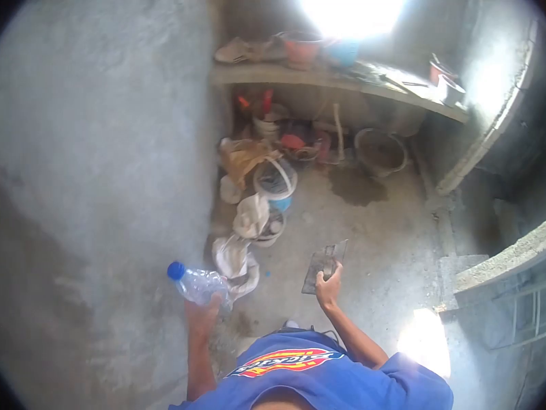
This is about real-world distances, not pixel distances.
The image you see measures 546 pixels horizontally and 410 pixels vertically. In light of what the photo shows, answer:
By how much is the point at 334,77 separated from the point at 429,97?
2.397ft

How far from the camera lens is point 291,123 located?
1.595m

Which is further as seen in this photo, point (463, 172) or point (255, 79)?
point (463, 172)

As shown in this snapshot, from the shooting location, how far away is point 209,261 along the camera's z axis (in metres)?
1.502

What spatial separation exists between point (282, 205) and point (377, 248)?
0.837 m

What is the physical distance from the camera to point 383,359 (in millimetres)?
323

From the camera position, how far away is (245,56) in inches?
44.98

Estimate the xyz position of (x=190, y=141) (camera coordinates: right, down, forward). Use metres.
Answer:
(-0.468, -0.361, 1.090)

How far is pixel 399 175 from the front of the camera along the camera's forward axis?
1.763m

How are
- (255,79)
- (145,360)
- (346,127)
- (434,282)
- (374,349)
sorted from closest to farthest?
1. (374,349)
2. (145,360)
3. (255,79)
4. (434,282)
5. (346,127)

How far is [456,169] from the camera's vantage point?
144.0 centimetres

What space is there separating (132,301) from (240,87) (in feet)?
5.863

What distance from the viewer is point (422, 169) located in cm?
170.4

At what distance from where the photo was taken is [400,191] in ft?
5.645

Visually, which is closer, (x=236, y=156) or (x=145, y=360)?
(x=145, y=360)

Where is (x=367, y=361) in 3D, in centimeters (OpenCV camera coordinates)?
(20.6, 34.3, 33.1)

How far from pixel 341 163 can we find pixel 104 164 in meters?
1.864

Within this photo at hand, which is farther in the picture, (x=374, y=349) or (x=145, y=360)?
(x=145, y=360)

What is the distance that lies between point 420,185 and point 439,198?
0.254 meters

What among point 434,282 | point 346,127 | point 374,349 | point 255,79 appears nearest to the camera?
point 374,349

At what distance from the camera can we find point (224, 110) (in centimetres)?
162.1

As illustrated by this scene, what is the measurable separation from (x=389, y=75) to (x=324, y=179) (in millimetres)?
1090

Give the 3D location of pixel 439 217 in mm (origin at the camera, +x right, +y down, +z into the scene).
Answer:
(1635, 125, 1588)
